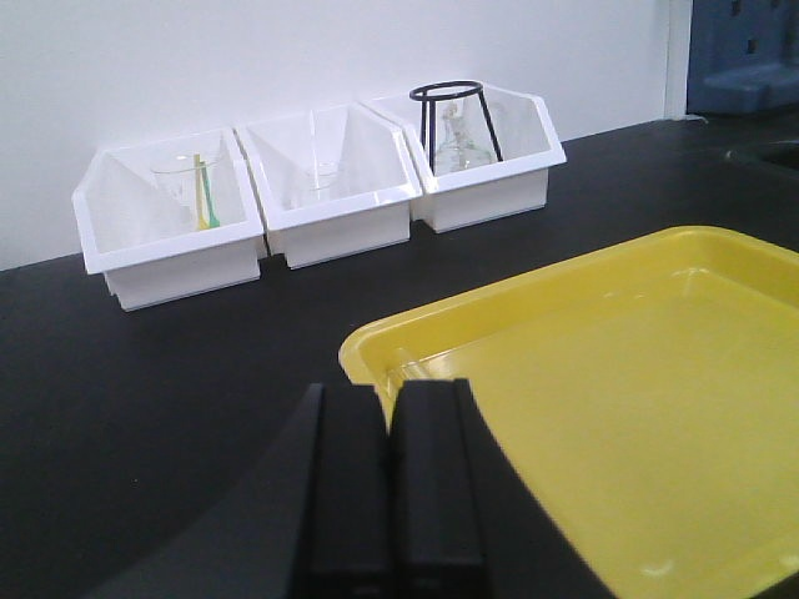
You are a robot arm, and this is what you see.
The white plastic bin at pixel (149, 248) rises 4.3 inches from the counter.
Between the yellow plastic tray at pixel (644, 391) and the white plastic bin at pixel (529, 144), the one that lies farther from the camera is the white plastic bin.
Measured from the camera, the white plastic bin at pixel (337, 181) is 30.9 inches away.
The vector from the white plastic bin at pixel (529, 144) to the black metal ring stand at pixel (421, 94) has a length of 5.5 inches.
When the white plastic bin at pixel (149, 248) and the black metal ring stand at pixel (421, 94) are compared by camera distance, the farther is the black metal ring stand.
